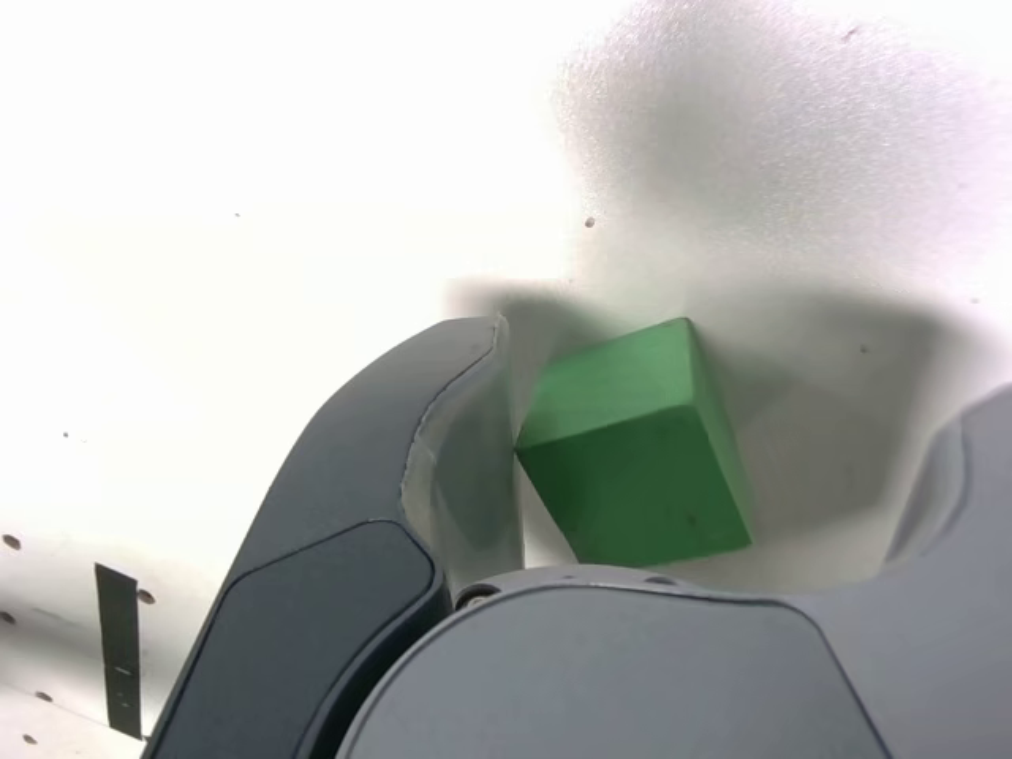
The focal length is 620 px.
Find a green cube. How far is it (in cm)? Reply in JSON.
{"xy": [626, 451], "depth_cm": 12.8}
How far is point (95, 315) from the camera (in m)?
0.195
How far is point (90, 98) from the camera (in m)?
0.158
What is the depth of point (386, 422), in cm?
9.0
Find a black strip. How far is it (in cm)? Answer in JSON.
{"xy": [117, 589], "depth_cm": 27.2}
